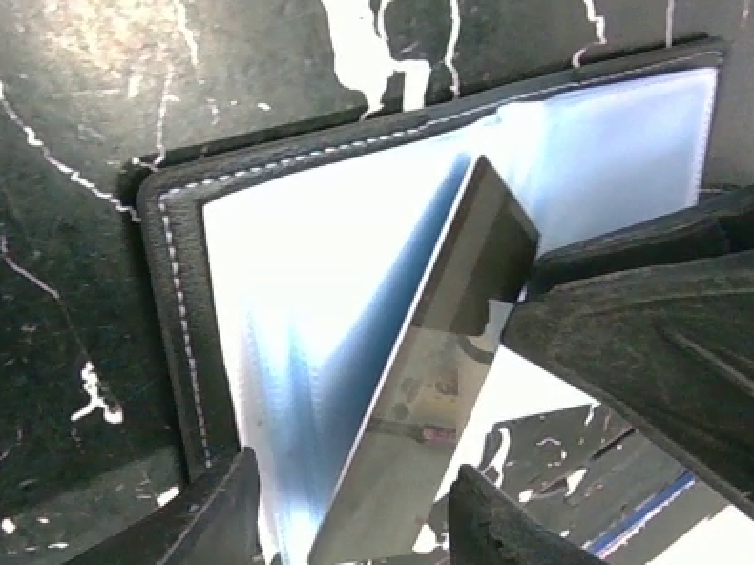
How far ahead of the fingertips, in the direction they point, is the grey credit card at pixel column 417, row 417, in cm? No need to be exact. It's 3 centimeters.
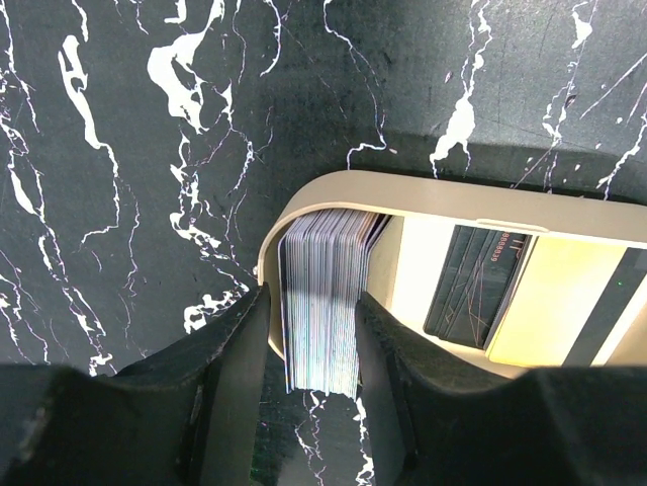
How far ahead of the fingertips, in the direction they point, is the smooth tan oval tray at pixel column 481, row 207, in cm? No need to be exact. It's 2 centimeters.
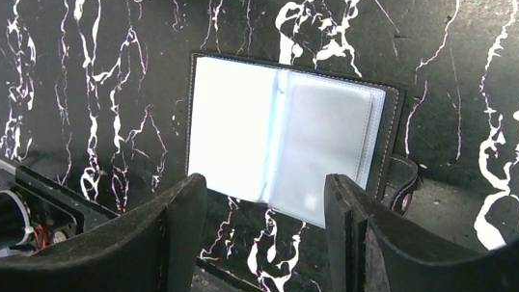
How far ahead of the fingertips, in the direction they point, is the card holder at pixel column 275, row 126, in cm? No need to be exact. It's 9 centimeters.
